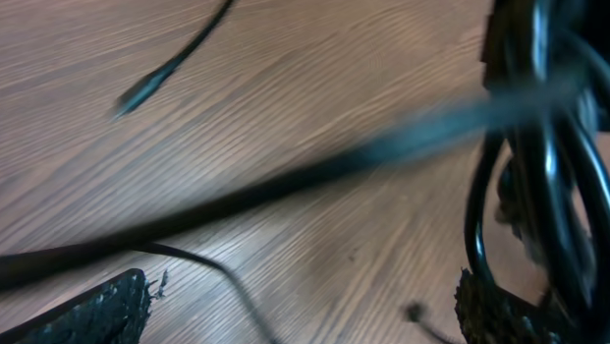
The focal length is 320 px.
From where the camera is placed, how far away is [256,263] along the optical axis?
0.327 meters

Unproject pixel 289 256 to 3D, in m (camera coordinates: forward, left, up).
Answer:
(0.341, 0.017, -0.090)

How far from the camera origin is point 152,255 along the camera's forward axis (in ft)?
0.982

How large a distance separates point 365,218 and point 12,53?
42.5cm

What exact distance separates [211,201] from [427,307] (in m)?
0.275

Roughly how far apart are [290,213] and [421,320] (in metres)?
0.194

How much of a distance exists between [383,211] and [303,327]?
0.556 feet

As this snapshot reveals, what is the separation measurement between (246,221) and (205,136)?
0.359 ft

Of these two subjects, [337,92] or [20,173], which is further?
[337,92]

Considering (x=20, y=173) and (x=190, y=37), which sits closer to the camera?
(x=20, y=173)

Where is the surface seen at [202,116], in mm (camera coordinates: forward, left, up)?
(374, 120, 65)

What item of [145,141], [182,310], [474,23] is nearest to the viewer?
[182,310]

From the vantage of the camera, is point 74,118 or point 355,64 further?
point 355,64

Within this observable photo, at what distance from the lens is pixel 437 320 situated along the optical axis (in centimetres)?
36.6

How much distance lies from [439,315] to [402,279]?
0.197ft

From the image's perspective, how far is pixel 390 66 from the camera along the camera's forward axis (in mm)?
519

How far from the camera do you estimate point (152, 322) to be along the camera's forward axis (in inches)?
10.93

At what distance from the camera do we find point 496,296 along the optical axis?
0.077 metres

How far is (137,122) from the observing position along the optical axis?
346 mm

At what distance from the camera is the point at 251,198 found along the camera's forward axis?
1.162ft

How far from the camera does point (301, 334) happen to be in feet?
1.028

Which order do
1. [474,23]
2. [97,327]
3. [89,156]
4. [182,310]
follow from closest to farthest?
[97,327] → [182,310] → [89,156] → [474,23]

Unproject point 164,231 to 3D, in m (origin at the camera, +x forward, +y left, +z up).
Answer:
(0.311, 0.137, -0.058)
